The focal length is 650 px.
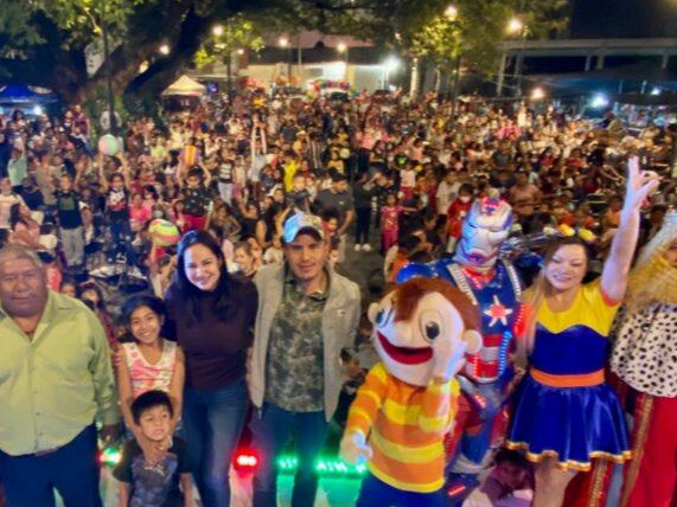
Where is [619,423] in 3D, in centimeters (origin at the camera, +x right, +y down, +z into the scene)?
(133, 82, 325)

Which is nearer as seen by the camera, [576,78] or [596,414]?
[596,414]

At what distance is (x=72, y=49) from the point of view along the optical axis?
656 inches

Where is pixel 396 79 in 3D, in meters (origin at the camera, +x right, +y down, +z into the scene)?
(4.38, -13.82, 53.59)

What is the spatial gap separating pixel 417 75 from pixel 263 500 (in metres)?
41.4

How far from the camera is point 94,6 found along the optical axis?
10.4 metres

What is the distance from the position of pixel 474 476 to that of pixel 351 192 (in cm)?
689

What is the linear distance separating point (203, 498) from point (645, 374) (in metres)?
2.16

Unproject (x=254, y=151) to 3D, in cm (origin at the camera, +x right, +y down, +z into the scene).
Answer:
(-188, -222, 1414)

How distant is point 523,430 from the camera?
3.30 meters

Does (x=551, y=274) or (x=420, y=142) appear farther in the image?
(x=420, y=142)

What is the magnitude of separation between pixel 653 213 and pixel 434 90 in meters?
38.8

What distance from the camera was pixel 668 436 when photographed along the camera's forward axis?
3.19 metres

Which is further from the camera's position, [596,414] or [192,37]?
[192,37]

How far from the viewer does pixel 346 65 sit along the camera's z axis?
57176mm

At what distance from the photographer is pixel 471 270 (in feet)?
10.8

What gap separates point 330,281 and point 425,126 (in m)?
20.1

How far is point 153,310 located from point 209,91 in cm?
3923

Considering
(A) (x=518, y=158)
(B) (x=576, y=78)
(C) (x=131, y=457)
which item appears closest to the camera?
(C) (x=131, y=457)

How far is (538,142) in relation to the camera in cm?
2127

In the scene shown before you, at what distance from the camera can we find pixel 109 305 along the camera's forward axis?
248 inches

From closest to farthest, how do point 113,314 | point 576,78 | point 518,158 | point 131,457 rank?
point 131,457
point 113,314
point 518,158
point 576,78

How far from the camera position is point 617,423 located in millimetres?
3243
